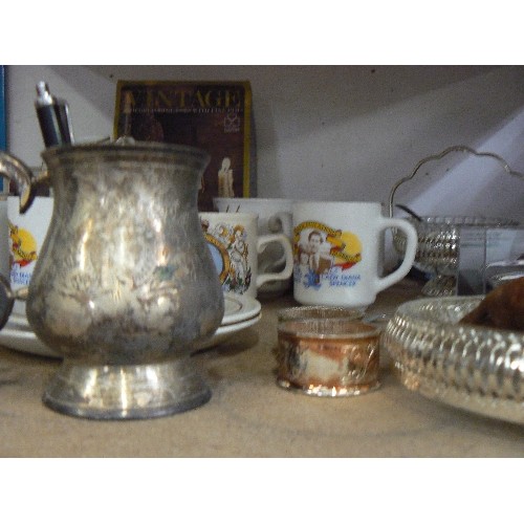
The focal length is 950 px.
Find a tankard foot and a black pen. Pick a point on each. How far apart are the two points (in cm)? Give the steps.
Tankard foot: at (126, 390), depth: about 48.2 cm
Black pen: at (52, 117), depth: about 52.5 cm
Difference across the image: about 15.3 cm
Depth difference = 52.5 - 48.2 = 4.3 cm
Total distance = sqrt(difference across the image^2 + depth difference^2) = sqrt(15.3^2 + 4.3^2) = 15.9 cm
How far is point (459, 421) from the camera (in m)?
0.481
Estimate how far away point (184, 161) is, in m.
0.483
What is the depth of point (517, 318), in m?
0.480
